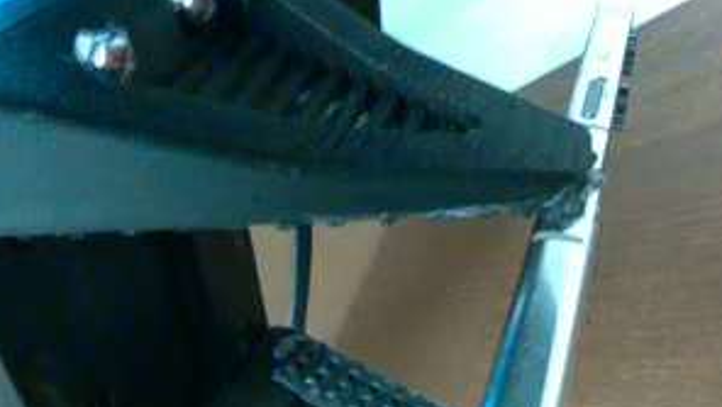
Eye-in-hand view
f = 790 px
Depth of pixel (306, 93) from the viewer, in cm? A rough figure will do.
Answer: It's about 11 cm away.
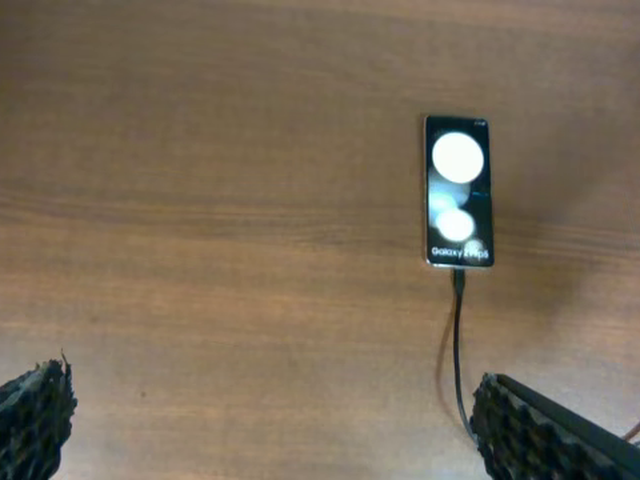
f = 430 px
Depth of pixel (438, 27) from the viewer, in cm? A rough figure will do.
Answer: It's about 51 cm away.
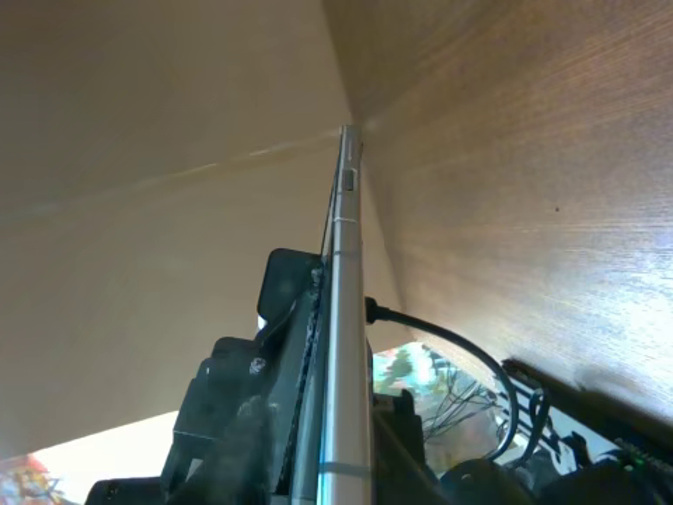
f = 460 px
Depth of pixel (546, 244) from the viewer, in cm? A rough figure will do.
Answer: It's about 38 cm away.
